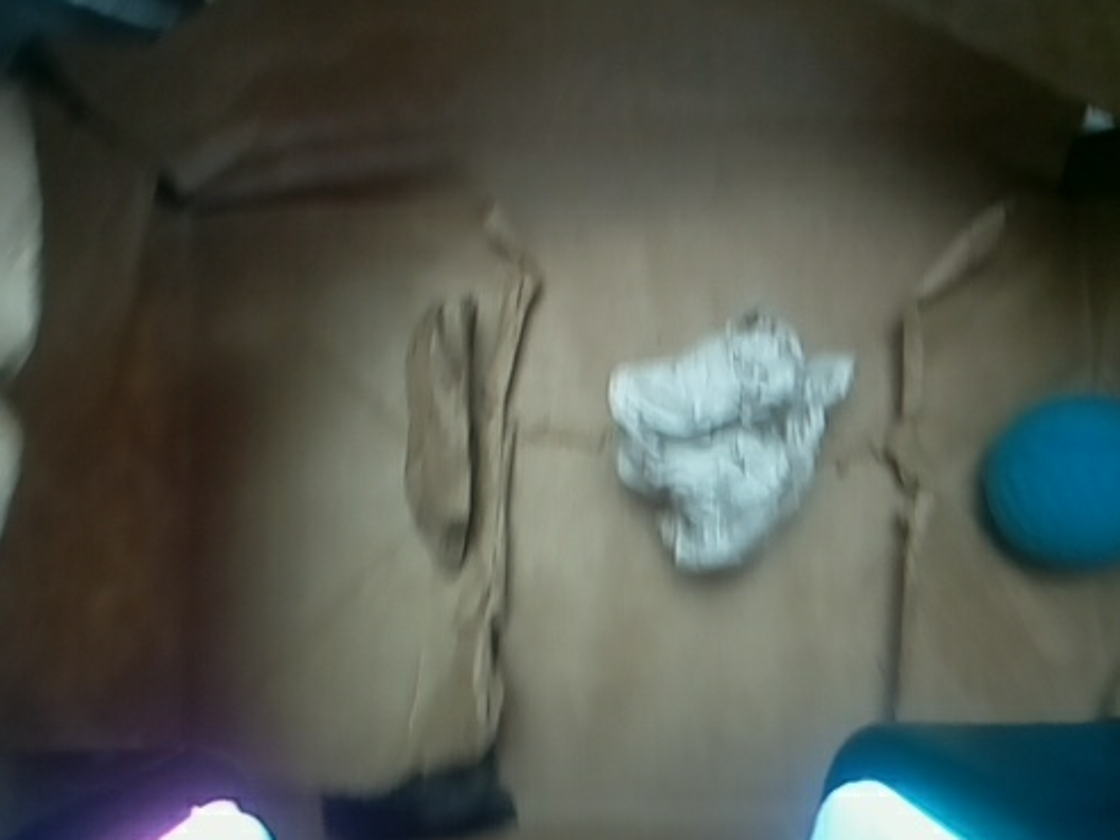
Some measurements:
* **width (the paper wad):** 0.053 m.
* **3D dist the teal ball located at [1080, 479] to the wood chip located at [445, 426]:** 0.140 m.
